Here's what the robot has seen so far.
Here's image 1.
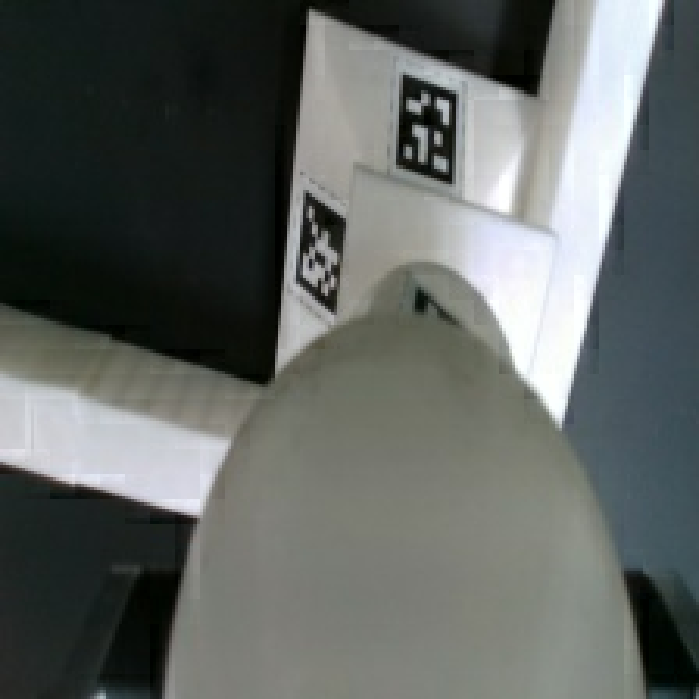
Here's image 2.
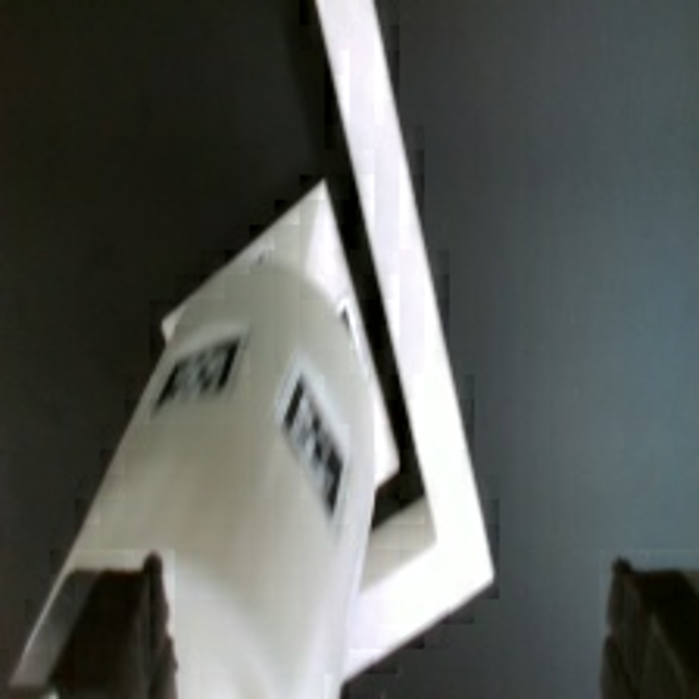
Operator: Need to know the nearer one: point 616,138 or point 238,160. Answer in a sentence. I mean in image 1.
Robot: Point 616,138 is in front.
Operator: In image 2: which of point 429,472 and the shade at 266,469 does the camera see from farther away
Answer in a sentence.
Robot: It's point 429,472.
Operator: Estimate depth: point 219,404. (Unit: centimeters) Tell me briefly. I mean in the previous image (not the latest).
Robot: 19.0 centimeters, roughly.
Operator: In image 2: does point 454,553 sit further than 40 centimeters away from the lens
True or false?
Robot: false
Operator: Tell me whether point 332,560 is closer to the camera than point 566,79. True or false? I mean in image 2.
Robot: true
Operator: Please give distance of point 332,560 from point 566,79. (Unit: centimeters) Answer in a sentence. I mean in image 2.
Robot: They're about 17.3 centimeters apart.
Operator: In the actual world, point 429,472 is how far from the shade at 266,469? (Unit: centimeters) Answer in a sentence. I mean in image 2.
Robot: I get 11.5 centimeters.
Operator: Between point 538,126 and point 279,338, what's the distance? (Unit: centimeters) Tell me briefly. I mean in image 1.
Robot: Straight line: 10.4 centimeters.
